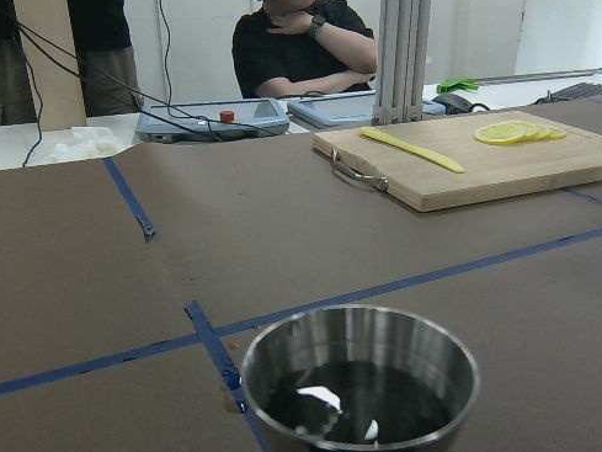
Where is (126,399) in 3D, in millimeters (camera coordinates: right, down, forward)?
(-90, 90, 295)

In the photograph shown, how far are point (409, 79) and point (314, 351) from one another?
64.3 cm

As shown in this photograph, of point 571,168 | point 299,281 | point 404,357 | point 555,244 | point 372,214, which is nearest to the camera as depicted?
point 404,357

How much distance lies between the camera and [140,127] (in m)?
1.104

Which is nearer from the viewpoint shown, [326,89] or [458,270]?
[458,270]

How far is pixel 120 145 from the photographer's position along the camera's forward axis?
100.0cm

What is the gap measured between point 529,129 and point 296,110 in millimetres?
662

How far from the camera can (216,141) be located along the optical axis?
3.649ft

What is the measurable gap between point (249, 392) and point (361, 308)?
53 mm

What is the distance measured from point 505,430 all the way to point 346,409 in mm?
120

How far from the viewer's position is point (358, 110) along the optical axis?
124.6 centimetres

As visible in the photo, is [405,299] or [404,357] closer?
[404,357]

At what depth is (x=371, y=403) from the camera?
19.3 centimetres

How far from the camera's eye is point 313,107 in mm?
1263

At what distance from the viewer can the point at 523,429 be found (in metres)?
0.273

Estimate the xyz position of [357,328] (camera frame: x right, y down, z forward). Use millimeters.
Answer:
(20, 37, 204)

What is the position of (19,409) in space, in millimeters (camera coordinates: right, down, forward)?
(-142, 93, 288)

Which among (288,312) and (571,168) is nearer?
(288,312)

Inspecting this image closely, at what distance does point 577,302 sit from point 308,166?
1.125ft

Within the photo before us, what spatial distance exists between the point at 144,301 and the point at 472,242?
0.853ft

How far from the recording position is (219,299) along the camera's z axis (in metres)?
0.385

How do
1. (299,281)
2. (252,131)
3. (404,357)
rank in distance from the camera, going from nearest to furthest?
(404,357), (299,281), (252,131)

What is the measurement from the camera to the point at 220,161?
66.3cm
